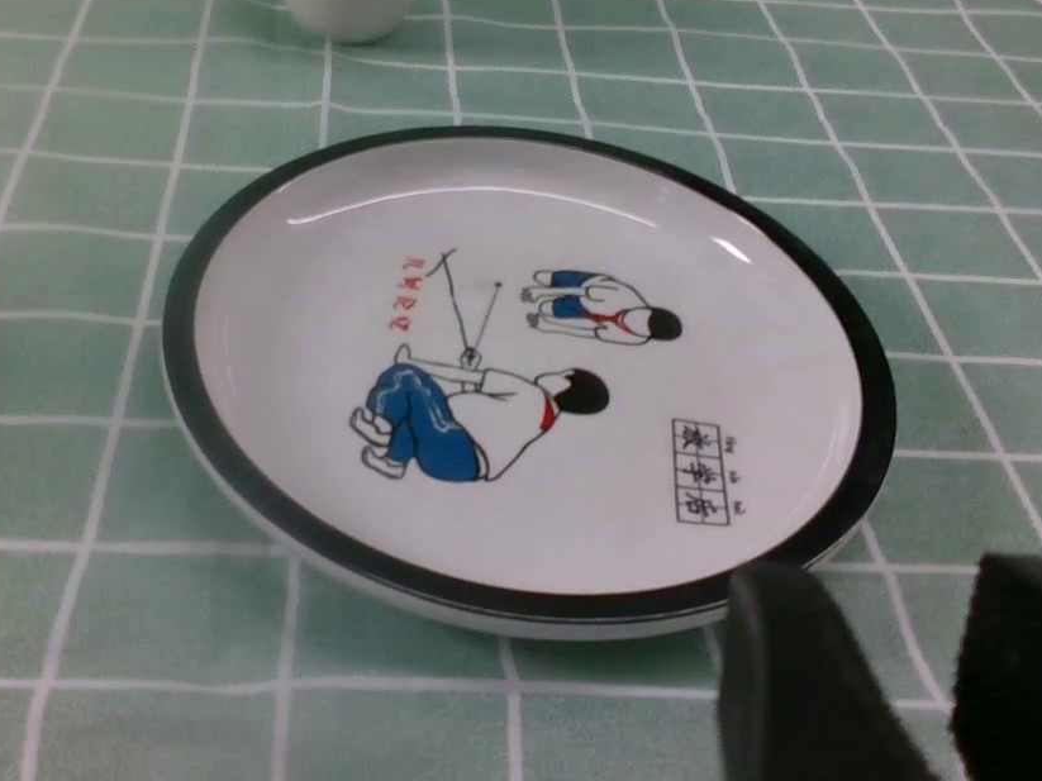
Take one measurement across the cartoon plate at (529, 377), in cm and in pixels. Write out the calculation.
Physical size ≈ 18.5 cm
Opposite edges: (163, 325), (893, 442)
Size in the image = √((893 − 163)² + (442 − 325)²) = 739 px
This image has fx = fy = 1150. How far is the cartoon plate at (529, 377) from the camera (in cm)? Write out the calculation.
Distance = focal length × physical size ÷ size in the image = 1150 × 18.5 ÷ 739 = 28.8 cm
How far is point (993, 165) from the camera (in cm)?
43.1
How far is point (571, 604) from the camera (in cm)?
24.3
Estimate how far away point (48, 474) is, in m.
0.274
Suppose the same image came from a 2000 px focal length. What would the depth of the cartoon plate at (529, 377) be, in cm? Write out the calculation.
Distance = focal length × physical size ÷ size in the image = 2000 × 18.5 ÷ 739 = 50.1 cm
